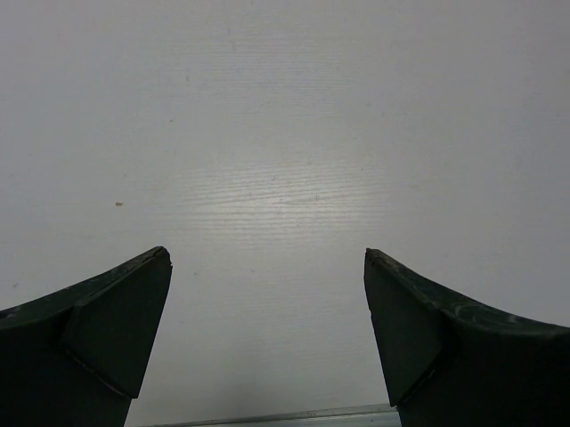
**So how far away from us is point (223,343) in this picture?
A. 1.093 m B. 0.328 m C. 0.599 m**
B. 0.328 m

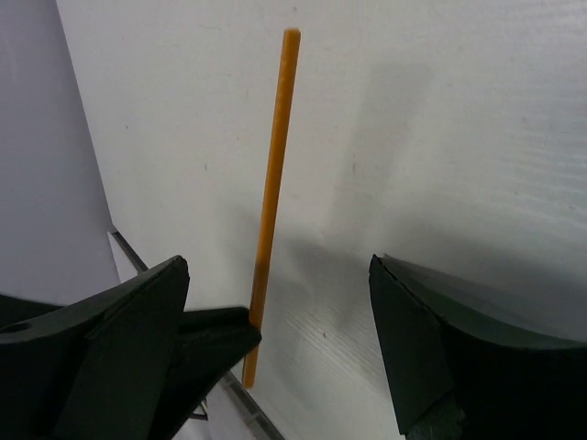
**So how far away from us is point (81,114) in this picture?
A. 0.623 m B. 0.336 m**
A. 0.623 m

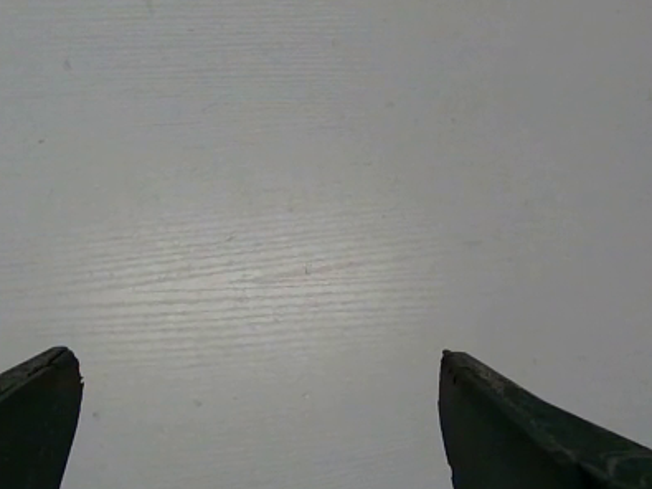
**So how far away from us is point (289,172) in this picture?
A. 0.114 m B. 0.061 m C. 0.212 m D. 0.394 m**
D. 0.394 m

